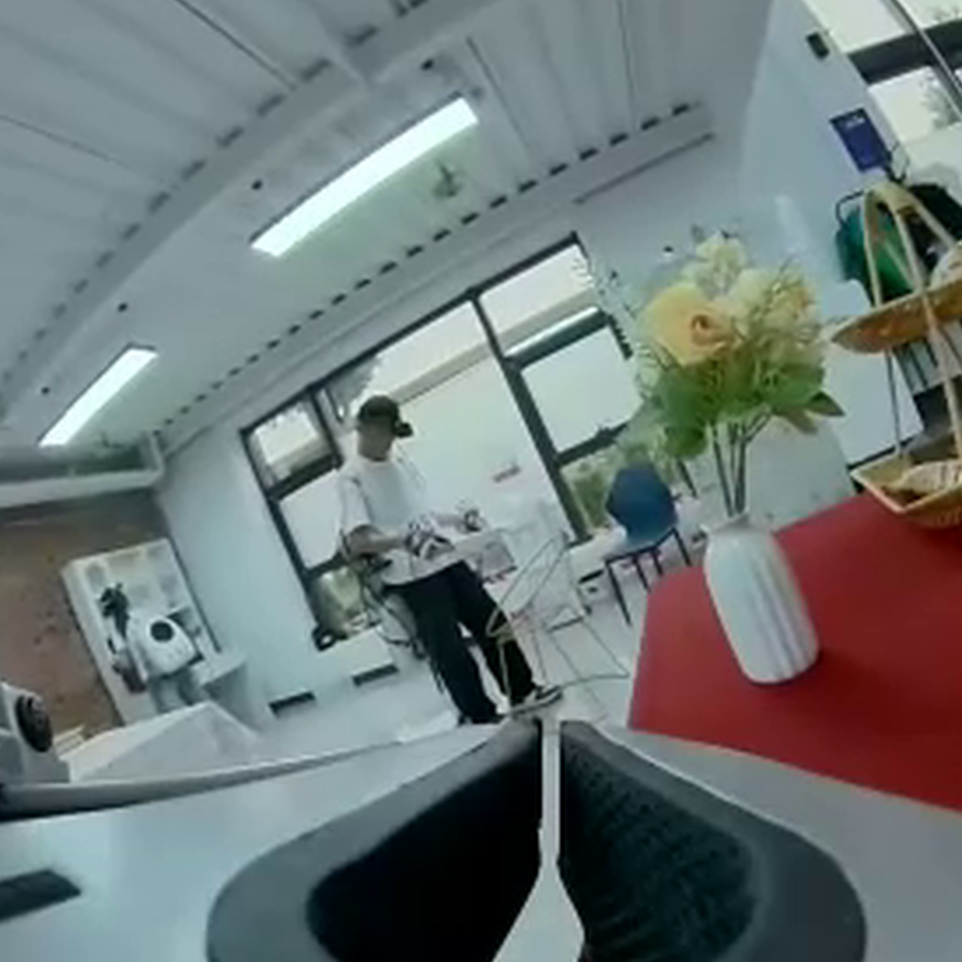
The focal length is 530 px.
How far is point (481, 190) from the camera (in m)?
3.296
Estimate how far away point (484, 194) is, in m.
3.359
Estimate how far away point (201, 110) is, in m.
1.658
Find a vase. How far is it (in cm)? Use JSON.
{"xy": [746, 571], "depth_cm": 35.6}
